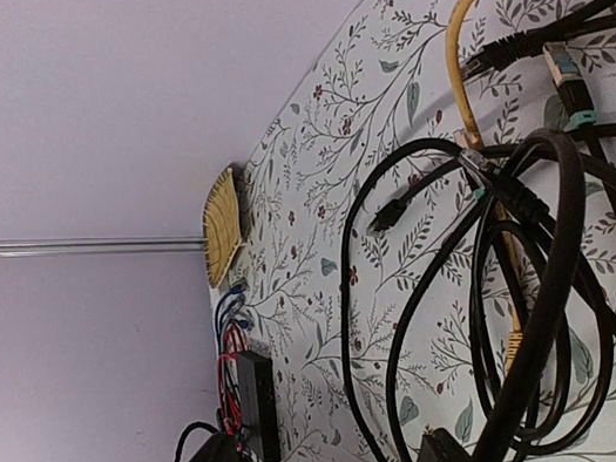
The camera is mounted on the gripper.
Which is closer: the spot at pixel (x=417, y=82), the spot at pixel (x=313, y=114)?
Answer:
The spot at pixel (x=417, y=82) is closest.
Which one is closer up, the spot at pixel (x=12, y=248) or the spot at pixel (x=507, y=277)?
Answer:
Should be the spot at pixel (x=507, y=277).
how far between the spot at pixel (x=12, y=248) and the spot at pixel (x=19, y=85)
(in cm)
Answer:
Just about 59.7 cm.
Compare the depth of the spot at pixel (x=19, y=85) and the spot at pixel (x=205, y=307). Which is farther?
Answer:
Farther: the spot at pixel (x=205, y=307)
